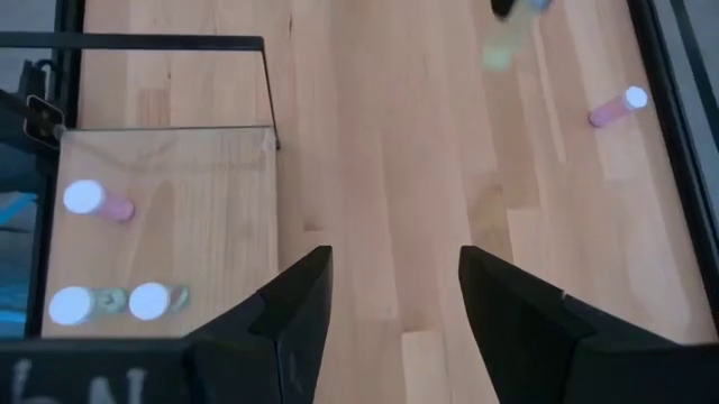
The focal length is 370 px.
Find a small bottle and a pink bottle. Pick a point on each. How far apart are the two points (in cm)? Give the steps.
Small bottle: at (158, 299), depth ≈ 26.7 cm
Pink bottle: at (88, 200), depth ≈ 27.4 cm
Gap across the image ≈ 9.3 cm
Depth gap = 27.4 − 26.7 = 0.7 cm
Straight-line distance = √(gap across the image² + depth gap²) = √(9.3² + 0.7²) = 9.3 cm
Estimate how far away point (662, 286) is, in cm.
43.8
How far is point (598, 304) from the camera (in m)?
0.423
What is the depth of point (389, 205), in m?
0.415
